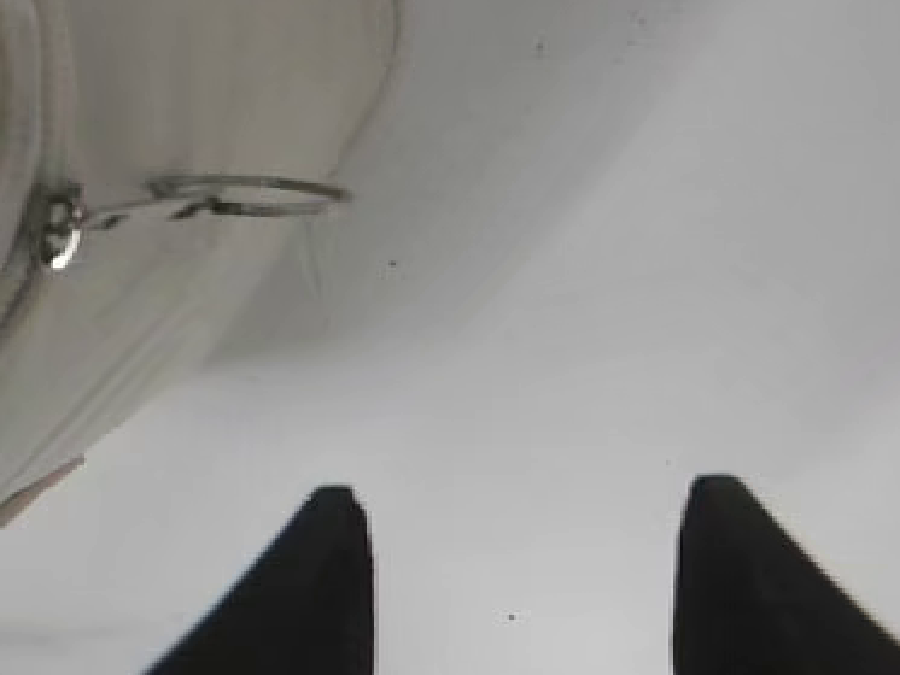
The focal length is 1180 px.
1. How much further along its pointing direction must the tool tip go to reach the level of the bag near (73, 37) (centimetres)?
around 5.0 cm
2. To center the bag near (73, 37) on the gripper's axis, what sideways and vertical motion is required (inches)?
left: 2.1 in, up: 1.8 in
